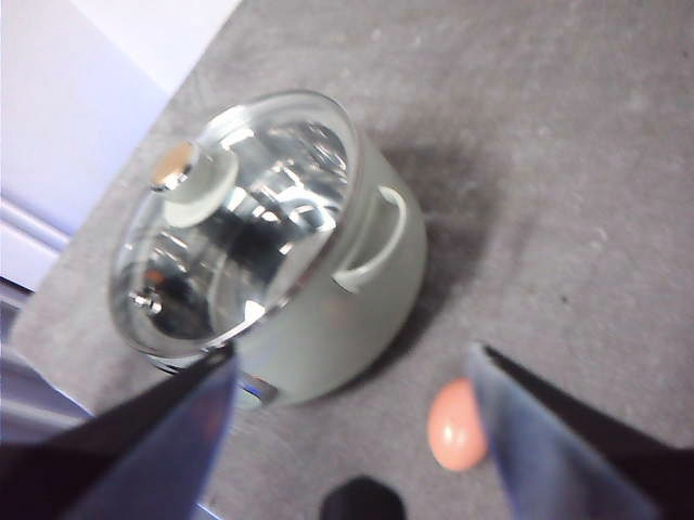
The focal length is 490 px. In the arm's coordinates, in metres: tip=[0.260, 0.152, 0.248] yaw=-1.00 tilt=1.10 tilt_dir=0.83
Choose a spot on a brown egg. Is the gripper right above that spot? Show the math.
Brown egg: pixel (457, 433)
Where the gripper would land: (527, 516)
Error right in the picture ≈ -0.028 m
Error up in the picture ≈ 0.043 m
Picture right, in the arm's axes = (cos(yaw), sin(yaw)) = (cos(-1.00), sin(-1.00)) = (0.540, -0.841)
Picture up, in the arm's axes = (-sin(yaw), cos(yaw)) = (0.841, 0.540)
Move = error right · picture right + error up · picture up = -0.028 · (0.540, -0.841) + 0.043 · (0.841, 0.540) = (0.021, 0.047) m
New position = tip + move = (0.260, 0.152) + (0.021, 0.047) = (0.281, 0.199) m
Distance to move = √(0.021² + 0.047²) = 0.051 m
Lined up (within 0.02 m)? 0.051 ≥ 0.02, so no
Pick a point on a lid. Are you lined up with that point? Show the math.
Lid: pixel (244, 203)
Where the gripper would land: (527, 516)
Error right in the picture ≈ -0.193 m
Error up in the picture ≈ 0.273 m
Picture right, in the arm's axes = (cos(yaw), sin(yaw)) = (cos(-1.00), sin(-1.00)) = (0.540, -0.841)
Picture up, in the arm's axes = (-sin(yaw), cos(yaw)) = (0.841, 0.540)
Move = error right · picture right + error up · picture up = -0.193 · (0.540, -0.841) + 0.273 · (0.841, 0.540) = (0.125, 0.310) m
New position = tip + move = (0.260, 0.152) + (0.125, 0.310) = (0.385, 0.462) m
Distance to move = √(0.125² + 0.310²) = 0.334 m
Lined up (within 0.02 m)? 0.334 ≥ 0.02, so no
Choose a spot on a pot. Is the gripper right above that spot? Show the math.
Pot: pixel (273, 238)
Where the gripper would land: (527, 516)
Error right in the picture ≈ -0.188 m
Error up in the picture ≈ 0.259 m
Picture right, in the arm's axes = (cos(yaw), sin(yaw)) = (cos(-1.00), sin(-1.00)) = (0.540, -0.841)
Picture up, in the arm's axes = (-sin(yaw), cos(yaw)) = (0.841, 0.540)
Move = error right · picture right + error up · picture up = -0.188 · (0.540, -0.841) + 0.259 · (0.841, 0.540) = (0.116, 0.298) m
New position = tip + move = (0.260, 0.152) + (0.116, 0.298) = (0.376, 0.450) m
Distance to move = √(0.116² + 0.298²) = 0.320 m
Lined up (within 0.02 m)? 0.320 ≥ 0.02, so no
